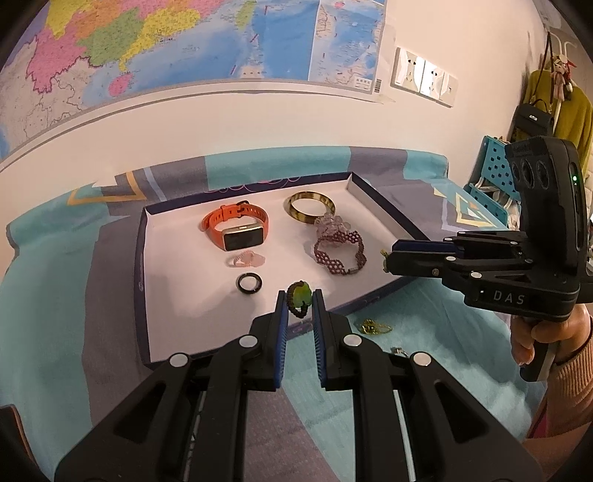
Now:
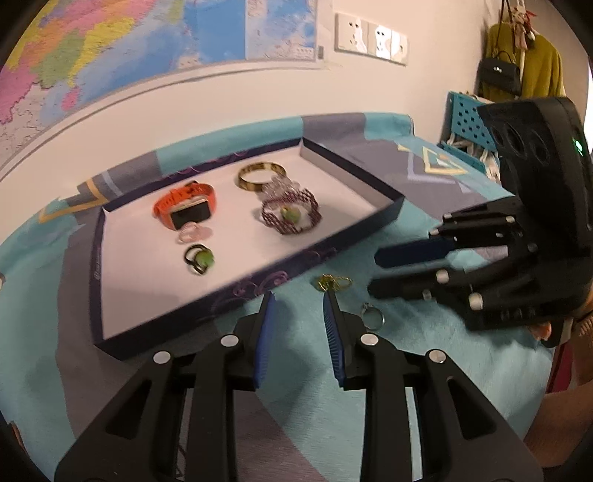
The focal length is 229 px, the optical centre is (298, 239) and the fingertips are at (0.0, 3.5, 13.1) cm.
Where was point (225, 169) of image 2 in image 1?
[276, 193]
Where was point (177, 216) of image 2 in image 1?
[229, 237]
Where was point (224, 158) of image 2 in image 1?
[277, 182]
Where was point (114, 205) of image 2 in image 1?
[158, 208]
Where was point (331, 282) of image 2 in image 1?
[372, 326]
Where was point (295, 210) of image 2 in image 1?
[345, 251]
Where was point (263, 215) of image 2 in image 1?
[315, 252]
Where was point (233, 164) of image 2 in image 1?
[285, 190]
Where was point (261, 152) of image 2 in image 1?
[312, 181]
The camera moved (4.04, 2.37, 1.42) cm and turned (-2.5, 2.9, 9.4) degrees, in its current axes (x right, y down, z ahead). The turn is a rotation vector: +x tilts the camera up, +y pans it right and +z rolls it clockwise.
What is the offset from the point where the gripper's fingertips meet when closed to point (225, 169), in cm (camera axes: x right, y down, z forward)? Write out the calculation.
Same point in image 1: (276, 193)
Lens distortion: too large to triangulate
Estimated depth: about 27.5 cm
Right of the camera: about -9.4 cm
Down from the camera: about -9.0 cm
From the fingertips = (right, down, depth) - fingertips = (-9.4, -9.0, 27.5) - (0.0, 3.5, 13.1) = (-9.4, -12.5, 14.4) cm
Between the fingers? no
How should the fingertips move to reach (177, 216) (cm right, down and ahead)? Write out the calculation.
Same point in image 1: (229, 237)
Lens distortion: too large to triangulate
Estimated depth: about 19.8 cm
Right of the camera: about -11.7 cm
Down from the camera: about -2.2 cm
From the fingertips = (right, down, depth) - fingertips = (-11.7, -2.2, 19.8) - (0.0, 3.5, 13.1) = (-11.7, -5.7, 6.7) cm
Between the fingers? no
